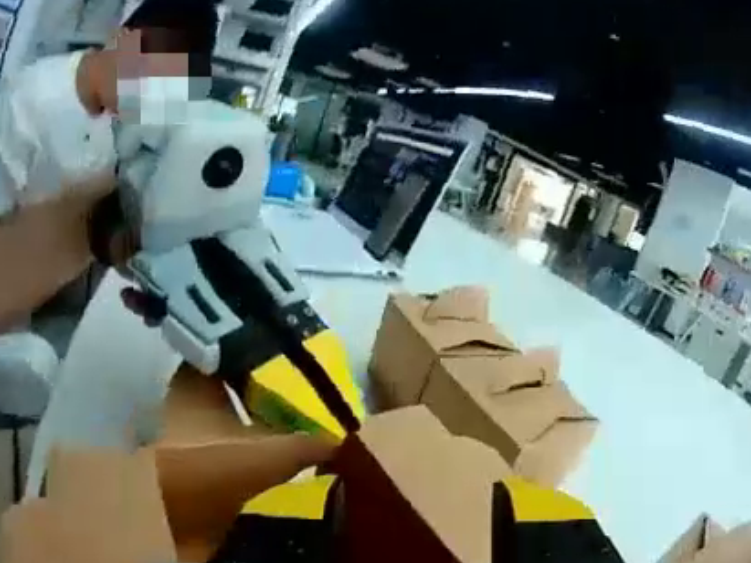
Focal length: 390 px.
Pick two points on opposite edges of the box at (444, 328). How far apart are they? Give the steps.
True span ≈ 12.5 cm
Endpoints: (369, 366), (487, 307)
Span in the image = sqrt((487 - 369)^2 + (366 - 307)^2) = 132 px
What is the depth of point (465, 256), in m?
1.00
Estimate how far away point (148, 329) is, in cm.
30.2
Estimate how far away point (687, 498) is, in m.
0.31
